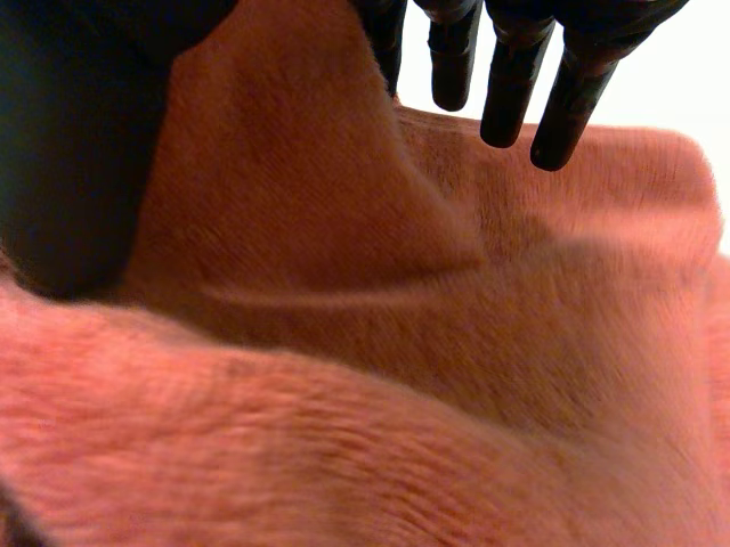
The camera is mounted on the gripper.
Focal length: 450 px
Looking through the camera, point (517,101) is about 4.8 inches away.
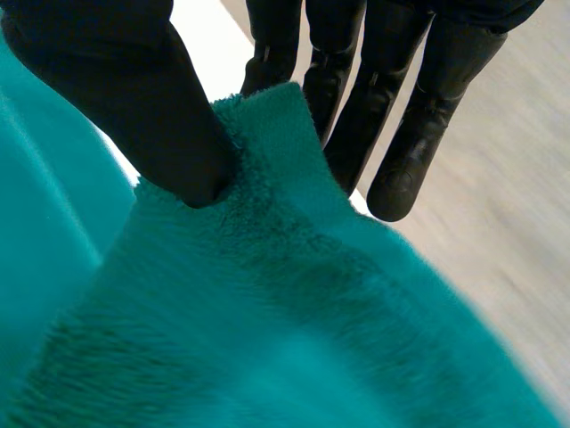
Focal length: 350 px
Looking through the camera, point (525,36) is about 19.0 inches away.
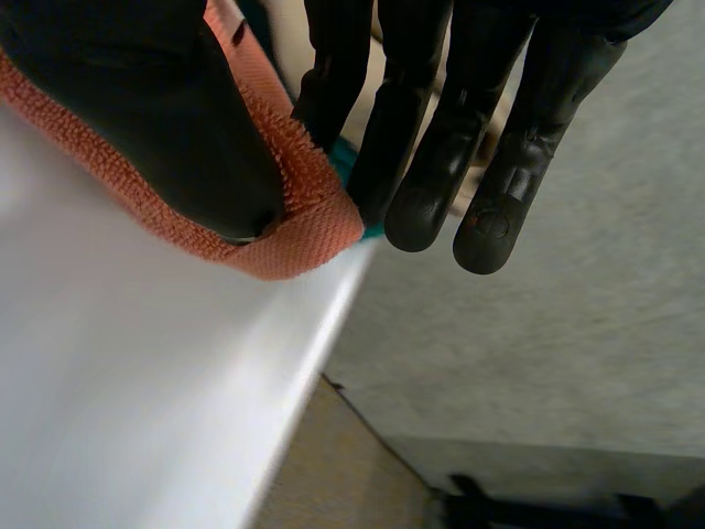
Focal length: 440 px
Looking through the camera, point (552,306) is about 31.6 inches away.
